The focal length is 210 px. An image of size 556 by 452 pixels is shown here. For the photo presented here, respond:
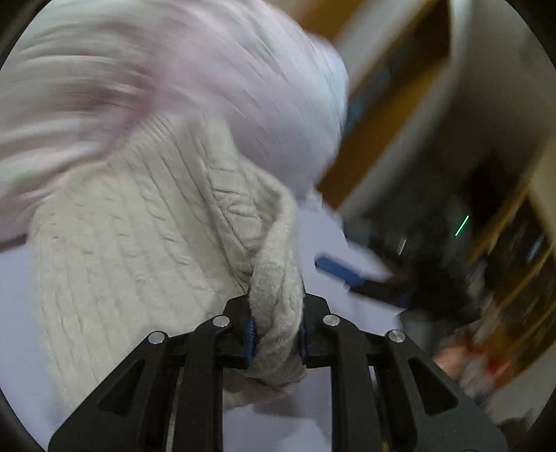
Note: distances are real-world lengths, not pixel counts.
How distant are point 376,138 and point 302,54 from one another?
1.133 m

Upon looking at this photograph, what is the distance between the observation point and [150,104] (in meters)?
0.187

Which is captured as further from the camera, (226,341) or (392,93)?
(392,93)

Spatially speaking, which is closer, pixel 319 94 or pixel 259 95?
pixel 259 95

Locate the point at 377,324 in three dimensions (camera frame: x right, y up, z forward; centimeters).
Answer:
(16.8, -16.2, 31.0)

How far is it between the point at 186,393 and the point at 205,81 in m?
0.285

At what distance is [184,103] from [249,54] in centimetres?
11.4

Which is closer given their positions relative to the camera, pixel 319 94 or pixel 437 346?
pixel 437 346

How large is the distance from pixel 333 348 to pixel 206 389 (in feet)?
0.148

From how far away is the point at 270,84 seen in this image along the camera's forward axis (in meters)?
0.259

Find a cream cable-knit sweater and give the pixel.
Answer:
[146, 243]

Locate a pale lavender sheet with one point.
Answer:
(14, 299)

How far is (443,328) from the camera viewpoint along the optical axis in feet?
0.535

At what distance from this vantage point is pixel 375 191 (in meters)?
1.478

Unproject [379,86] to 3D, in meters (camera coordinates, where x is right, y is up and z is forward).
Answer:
(0.639, 0.895, 1.025)

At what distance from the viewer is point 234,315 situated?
83 millimetres

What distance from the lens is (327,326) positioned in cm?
7.3

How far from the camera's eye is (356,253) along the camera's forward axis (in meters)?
0.459

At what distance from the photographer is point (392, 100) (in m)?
1.049
